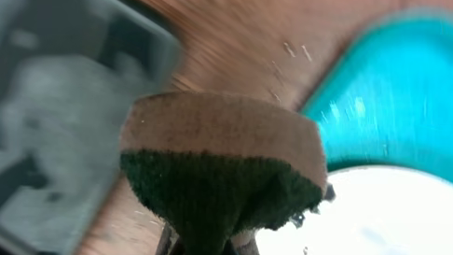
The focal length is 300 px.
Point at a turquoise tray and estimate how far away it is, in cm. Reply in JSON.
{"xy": [403, 106], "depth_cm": 22.0}
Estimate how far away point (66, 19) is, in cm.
24.4
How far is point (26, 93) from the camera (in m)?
0.261
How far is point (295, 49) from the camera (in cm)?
22.8
